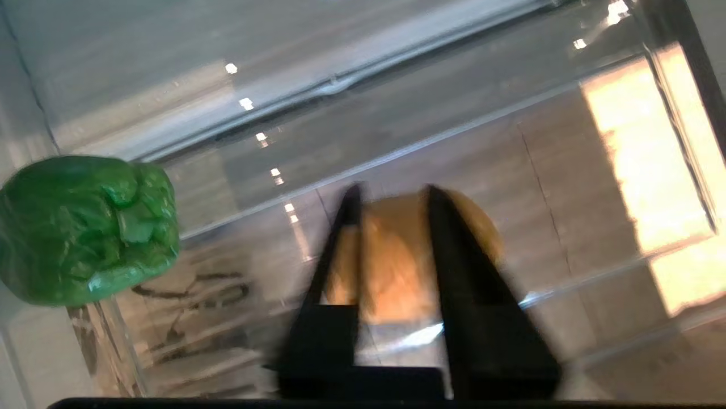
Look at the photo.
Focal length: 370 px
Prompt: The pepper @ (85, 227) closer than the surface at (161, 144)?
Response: yes

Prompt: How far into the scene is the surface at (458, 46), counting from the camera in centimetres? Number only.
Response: 27.7

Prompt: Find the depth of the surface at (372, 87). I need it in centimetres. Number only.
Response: 28.1

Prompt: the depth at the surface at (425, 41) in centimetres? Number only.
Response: 24.4

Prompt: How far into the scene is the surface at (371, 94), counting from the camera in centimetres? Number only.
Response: 28.2

